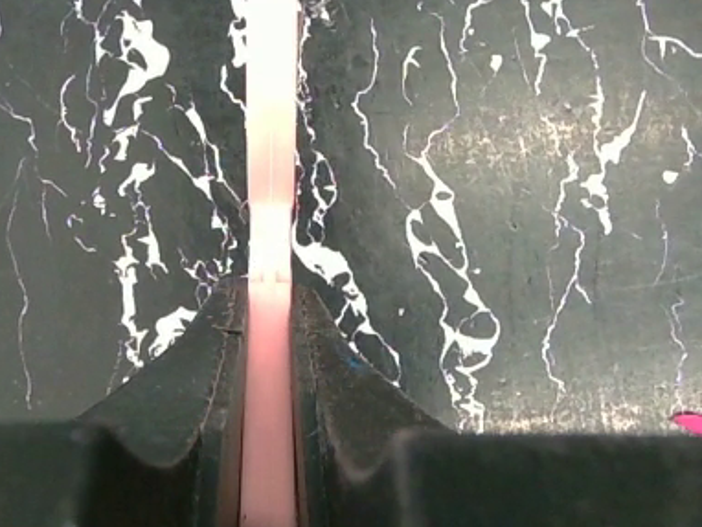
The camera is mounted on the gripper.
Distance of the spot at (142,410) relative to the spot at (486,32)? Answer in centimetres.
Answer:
29.3
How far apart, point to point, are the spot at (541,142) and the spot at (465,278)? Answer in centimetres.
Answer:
7.0
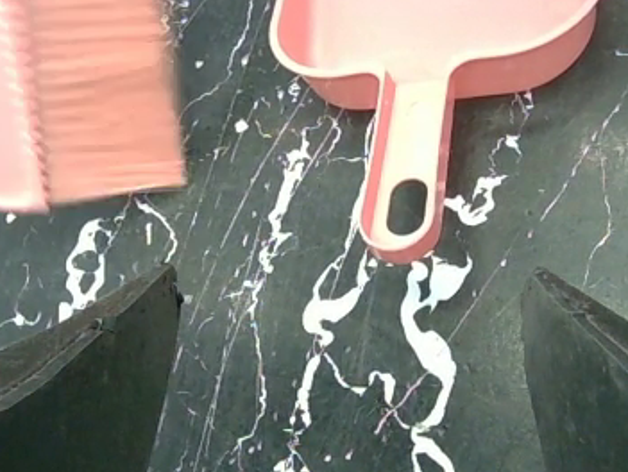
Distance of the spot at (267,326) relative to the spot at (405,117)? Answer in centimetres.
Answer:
10.0
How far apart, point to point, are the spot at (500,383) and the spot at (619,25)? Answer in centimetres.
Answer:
14.6
